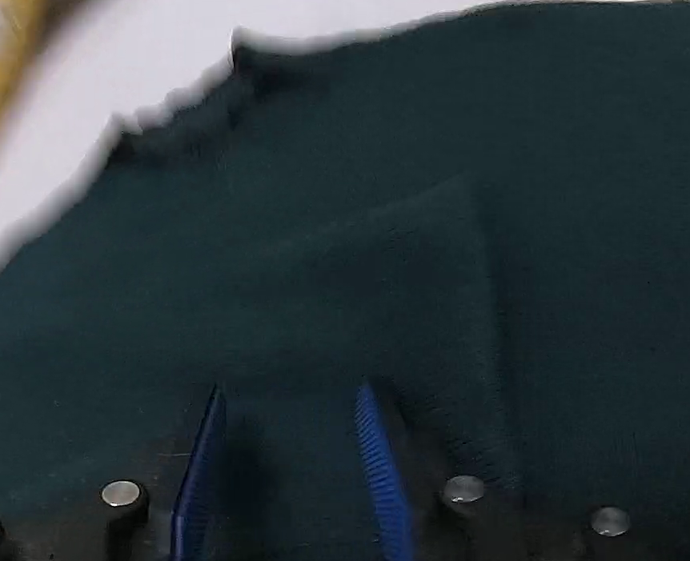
Can you tell how far the sweater at (545, 241) is from the camera?

12.8 cm

Report the depth value at the spot at pixel (90, 37).

35.4 cm

Which sits in front relative to the camera, the spot at pixel (387, 427) or the spot at pixel (550, 228)?

the spot at pixel (387, 427)

Estimate the distance that separates the sweater at (545, 241) and the spot at pixel (551, 162).

2.7 cm

